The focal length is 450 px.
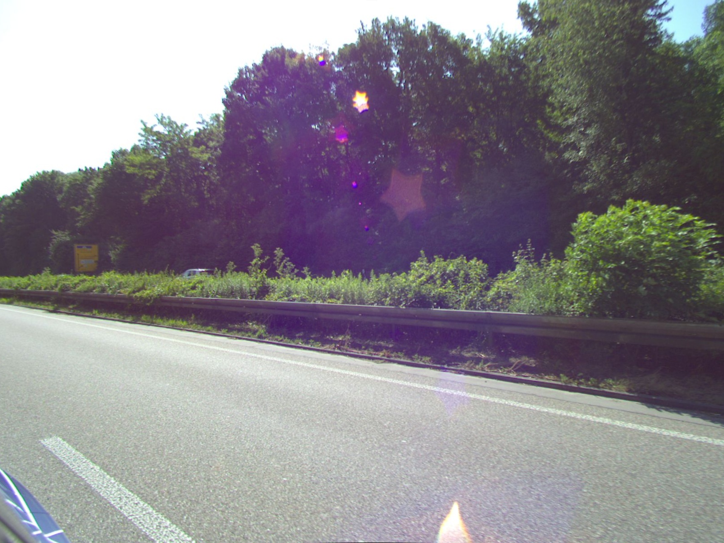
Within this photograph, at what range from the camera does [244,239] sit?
139 feet

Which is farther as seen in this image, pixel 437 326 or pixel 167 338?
pixel 167 338

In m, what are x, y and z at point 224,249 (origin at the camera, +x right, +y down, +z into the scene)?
(-13.30, -2.12, 44.13)

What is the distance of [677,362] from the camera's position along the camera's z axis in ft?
18.6

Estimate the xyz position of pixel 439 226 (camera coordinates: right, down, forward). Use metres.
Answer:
(4.78, -2.73, 27.76)

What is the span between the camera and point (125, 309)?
1732cm

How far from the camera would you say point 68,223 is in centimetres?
8073

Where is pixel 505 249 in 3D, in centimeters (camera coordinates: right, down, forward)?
(798, -119, 2495)

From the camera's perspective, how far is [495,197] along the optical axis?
25058mm

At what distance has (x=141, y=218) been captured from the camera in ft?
192

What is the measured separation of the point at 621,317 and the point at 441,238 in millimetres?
22050

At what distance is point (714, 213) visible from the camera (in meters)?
18.0

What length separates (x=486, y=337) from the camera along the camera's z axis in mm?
7656

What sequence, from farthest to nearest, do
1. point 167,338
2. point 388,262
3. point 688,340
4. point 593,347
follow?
1. point 388,262
2. point 167,338
3. point 593,347
4. point 688,340

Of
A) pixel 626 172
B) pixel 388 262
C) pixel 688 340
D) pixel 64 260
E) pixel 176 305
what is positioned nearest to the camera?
pixel 688 340

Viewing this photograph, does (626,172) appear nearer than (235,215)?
Yes

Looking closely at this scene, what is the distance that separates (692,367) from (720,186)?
1715 cm

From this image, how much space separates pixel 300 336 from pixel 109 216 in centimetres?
5771

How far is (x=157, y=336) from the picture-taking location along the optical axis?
11.6m

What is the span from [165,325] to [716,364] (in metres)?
12.8

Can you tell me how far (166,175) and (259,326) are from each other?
49.9m

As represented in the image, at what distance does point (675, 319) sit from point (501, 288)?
104 inches

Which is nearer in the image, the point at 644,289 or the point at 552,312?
the point at 644,289
